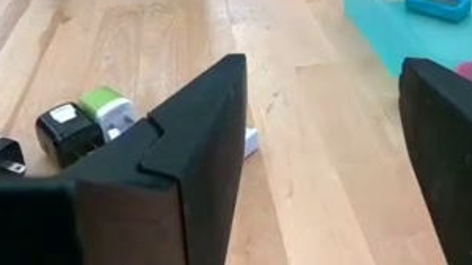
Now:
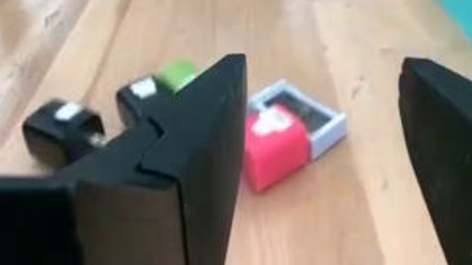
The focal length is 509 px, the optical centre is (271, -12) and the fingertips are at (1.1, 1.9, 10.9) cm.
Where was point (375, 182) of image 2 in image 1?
[282, 190]
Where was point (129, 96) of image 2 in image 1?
[49, 123]
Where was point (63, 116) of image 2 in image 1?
out of view
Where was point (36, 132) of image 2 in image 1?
out of view
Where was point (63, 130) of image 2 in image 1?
out of view
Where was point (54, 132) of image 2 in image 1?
out of view
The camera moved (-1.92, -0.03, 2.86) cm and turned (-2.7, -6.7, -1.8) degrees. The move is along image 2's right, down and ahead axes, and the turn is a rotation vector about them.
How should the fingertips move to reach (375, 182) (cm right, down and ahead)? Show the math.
In image 1: (282, 190)
Lens distortion: small
Without the rotation = (282, 190) rotated by (2.7, 6.7, 1.8) degrees = (335, 165)
Parallax in x = 335 - 375 = -40 px
Pixels from centre = 335 - 271 = 64 px
Depth = (focal length · move right - pixels from centre · move ahead) / parallax = (509 · (-1.92) - 64 · 2.86) / (-40) = (-977.28 - 183.04) / (-40) = -1160.32 / (-40) = 29.0 cm
Right of the camera = (x - centre x) · depth / focal length = (375 - 271) · 29.0 / 509 = 5.9 cm
Down from the camera = (y - centre y) · depth / focal length = (182 - (-12)) · 29.0 / 509 = 11.1 cm
From the fingertips = (right, down, depth) - fingertips = (5.9, 11.1, 29.0) - (1.1, 1.9, 10.9) = (4.8, 9.2, 18.1) cm
Between the fingers? no
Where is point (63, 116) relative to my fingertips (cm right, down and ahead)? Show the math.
In image 1: out of view, so can't triangulate
Depth ≈ 31.9 cm
Right of the camera = (x - centre x) · depth / focal length = (63 - 271) · 31.9 / 509 = -13.0 cm
Down from the camera = (y - centre y) · depth / focal length = (116 - (-12)) · 31.9 / 509 = 8.0 cm
From the fingertips = (right, down, depth) - fingertips = (-13.0, 8.0, 31.9) - (1.1, 1.9, 10.9) = (-14.1, 6.1, 21.0) cm
Between the fingers? no
